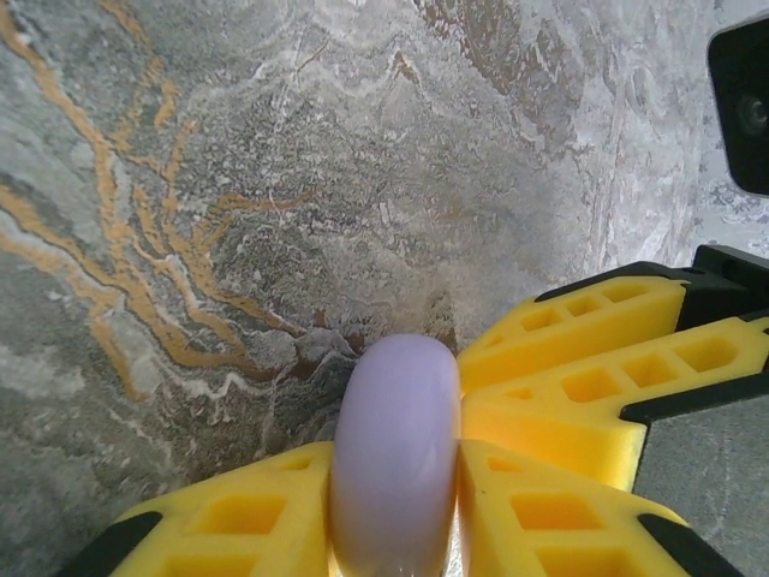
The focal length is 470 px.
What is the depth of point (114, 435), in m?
0.067
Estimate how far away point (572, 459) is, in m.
0.089
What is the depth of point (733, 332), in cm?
9.7
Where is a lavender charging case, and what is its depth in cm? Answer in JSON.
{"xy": [397, 385], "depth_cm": 8.1}
